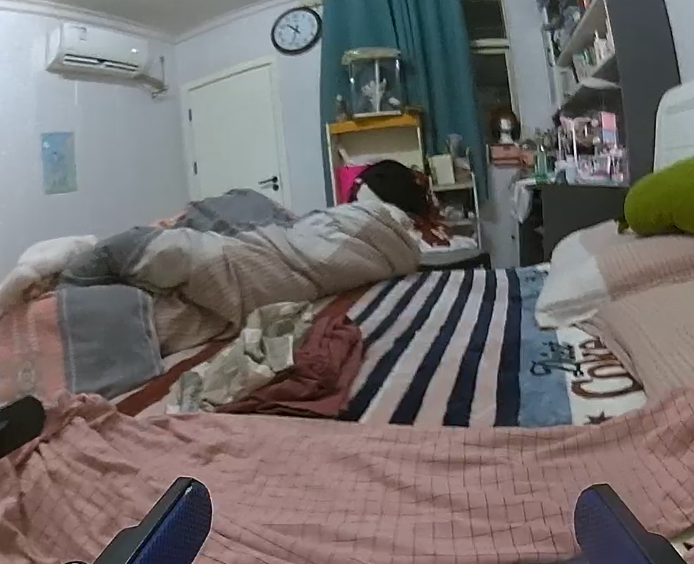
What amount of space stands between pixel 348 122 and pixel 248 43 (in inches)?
50.06

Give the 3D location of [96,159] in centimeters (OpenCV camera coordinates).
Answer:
(-175.7, -92.9, 262.8)

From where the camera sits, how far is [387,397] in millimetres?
584

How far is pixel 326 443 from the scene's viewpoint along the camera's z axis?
46.0 centimetres

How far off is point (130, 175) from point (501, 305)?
296.9cm

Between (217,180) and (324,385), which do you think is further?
(217,180)

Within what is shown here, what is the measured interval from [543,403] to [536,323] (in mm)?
333

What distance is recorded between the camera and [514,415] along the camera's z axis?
1.584ft

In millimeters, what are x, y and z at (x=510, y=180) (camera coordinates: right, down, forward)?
(1111, -743, 2829)

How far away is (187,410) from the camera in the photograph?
57.7cm

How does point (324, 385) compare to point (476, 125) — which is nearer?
point (324, 385)

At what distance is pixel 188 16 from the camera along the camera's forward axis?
3001 mm

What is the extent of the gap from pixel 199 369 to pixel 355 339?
0.267m

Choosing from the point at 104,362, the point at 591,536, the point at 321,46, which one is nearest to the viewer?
the point at 591,536

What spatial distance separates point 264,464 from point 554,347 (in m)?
0.504

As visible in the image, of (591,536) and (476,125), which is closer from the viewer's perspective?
(591,536)

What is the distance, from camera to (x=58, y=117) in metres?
2.266

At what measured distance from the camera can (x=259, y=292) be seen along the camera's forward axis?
95.9 centimetres

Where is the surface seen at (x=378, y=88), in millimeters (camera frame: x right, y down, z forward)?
(181, -1323, 2745)

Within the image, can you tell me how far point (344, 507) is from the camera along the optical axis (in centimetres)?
35.3

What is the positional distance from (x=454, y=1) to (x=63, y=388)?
3.156 m

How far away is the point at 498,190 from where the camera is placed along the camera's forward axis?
2871 millimetres

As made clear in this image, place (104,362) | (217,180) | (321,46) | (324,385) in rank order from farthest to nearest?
(217,180)
(321,46)
(104,362)
(324,385)
